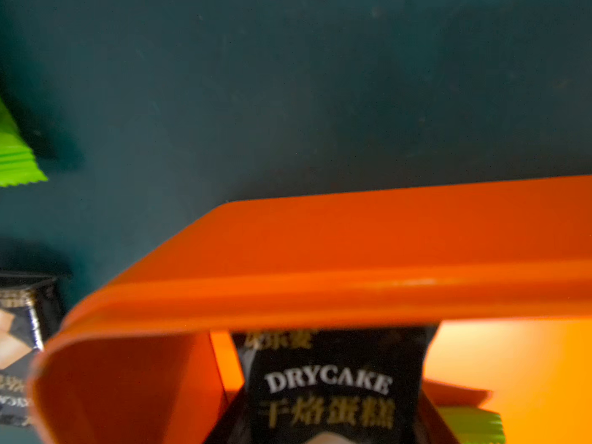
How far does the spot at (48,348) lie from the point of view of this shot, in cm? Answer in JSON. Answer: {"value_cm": 5.4}
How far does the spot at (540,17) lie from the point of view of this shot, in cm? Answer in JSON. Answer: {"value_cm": 6.6}
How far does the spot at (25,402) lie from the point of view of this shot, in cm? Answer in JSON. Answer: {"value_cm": 12.9}
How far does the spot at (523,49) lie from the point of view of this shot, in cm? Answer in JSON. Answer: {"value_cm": 6.9}
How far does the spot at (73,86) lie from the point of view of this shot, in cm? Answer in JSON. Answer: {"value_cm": 9.9}
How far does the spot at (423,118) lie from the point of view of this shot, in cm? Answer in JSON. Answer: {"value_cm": 7.9}
